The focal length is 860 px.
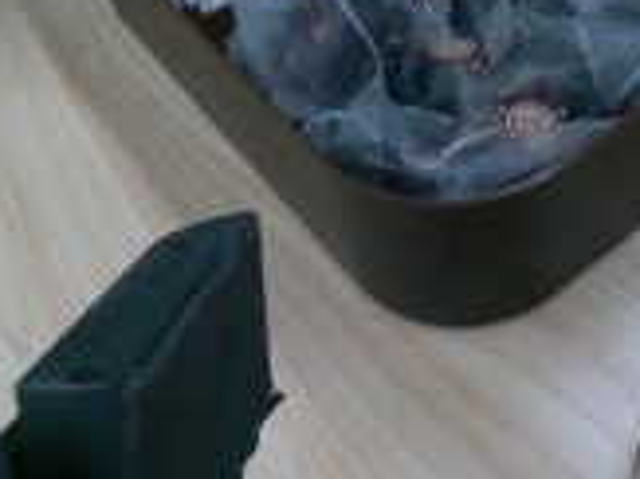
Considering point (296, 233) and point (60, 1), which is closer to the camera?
point (296, 233)

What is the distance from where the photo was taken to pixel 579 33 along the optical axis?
0.806 ft

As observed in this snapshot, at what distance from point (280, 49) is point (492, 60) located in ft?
0.207

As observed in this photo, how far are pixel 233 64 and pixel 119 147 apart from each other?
83 millimetres

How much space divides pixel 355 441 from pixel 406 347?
0.032 m

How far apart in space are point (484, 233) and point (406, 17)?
0.255 feet

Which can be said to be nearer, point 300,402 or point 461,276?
point 461,276

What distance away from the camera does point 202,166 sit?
12.37 inches

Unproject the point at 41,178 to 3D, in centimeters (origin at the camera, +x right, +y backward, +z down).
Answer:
(-9.6, -32.5, -2.2)

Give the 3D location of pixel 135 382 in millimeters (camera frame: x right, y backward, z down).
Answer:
(-14, -71, 11)

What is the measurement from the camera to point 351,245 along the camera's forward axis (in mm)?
249

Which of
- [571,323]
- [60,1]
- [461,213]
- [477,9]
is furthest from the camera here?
[60,1]

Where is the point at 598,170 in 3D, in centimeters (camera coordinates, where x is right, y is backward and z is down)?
(7.4, -21.9, -1.8)

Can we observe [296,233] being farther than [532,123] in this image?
Yes

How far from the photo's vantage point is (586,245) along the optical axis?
24.7 centimetres

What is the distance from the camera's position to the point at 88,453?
0.235ft

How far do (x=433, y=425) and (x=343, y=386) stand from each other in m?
0.030

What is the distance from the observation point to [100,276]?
0.295m

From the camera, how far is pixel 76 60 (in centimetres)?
36.0

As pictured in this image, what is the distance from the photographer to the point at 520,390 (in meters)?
0.243

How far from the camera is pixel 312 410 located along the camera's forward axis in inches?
9.95

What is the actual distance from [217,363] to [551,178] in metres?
0.140

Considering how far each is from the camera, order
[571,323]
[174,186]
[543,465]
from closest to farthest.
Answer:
[543,465]
[571,323]
[174,186]
